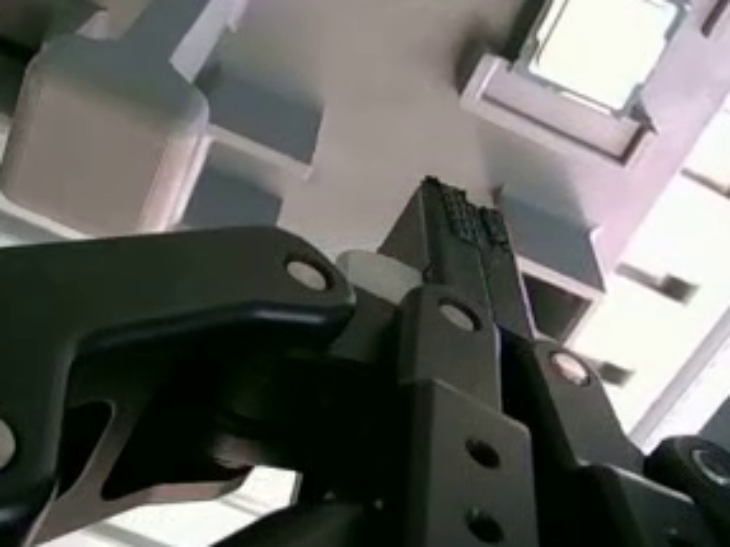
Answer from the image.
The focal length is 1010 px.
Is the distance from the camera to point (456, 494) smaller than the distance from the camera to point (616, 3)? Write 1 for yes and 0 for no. 1
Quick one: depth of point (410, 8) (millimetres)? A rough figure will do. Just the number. 293
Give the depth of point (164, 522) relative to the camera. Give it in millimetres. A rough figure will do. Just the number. 409
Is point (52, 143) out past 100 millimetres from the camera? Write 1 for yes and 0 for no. 1
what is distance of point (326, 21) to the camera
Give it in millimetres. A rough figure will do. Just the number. 297
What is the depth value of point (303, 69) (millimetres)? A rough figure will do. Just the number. 304
